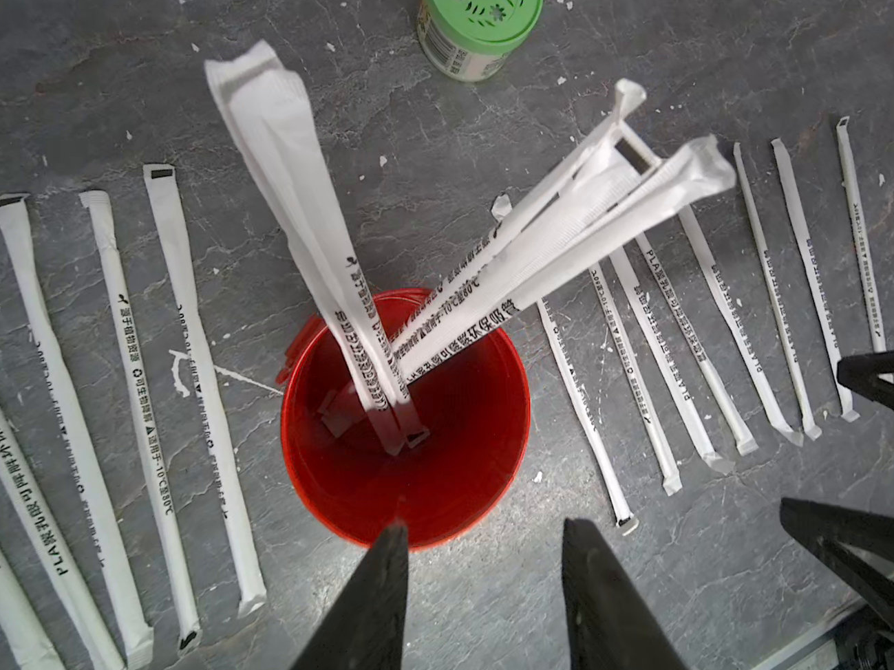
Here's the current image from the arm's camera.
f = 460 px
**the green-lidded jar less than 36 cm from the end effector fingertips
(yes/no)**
Yes

